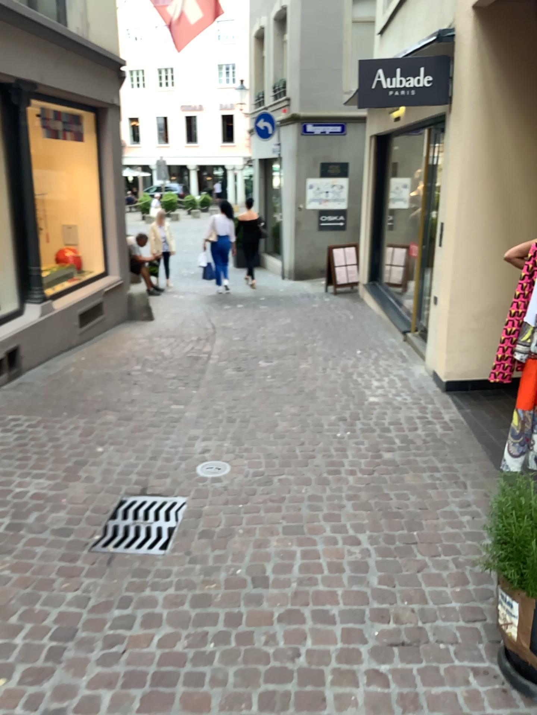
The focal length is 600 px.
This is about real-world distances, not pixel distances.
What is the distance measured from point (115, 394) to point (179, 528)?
2163 mm

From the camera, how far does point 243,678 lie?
201 cm

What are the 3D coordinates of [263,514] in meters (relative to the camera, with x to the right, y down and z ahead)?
(-0.02, 0.84, 3.10)

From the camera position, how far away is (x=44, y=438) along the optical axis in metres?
4.02

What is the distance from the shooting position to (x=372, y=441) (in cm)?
398

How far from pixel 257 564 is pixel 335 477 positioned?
0.95 meters

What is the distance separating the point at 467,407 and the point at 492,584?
2526 mm

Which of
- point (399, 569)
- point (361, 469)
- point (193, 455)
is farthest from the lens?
point (193, 455)

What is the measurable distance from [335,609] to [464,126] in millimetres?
3582

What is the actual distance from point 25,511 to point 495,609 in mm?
2280

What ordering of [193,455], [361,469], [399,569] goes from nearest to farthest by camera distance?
1. [399,569]
2. [361,469]
3. [193,455]

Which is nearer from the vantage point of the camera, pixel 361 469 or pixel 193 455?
pixel 361 469

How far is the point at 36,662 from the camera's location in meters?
2.10

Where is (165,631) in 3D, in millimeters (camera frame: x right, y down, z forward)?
(-382, 1052, 2254)

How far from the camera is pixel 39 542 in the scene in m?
2.86

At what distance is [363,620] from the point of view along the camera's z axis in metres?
2.29

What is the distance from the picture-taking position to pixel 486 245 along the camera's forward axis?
15.2ft

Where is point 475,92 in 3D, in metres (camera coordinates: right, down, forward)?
(1.51, -1.87, 4.38)

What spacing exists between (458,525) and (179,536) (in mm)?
1361

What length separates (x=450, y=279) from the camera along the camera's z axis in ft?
15.5

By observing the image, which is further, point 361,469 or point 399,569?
point 361,469

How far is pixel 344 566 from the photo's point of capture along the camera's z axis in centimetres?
263
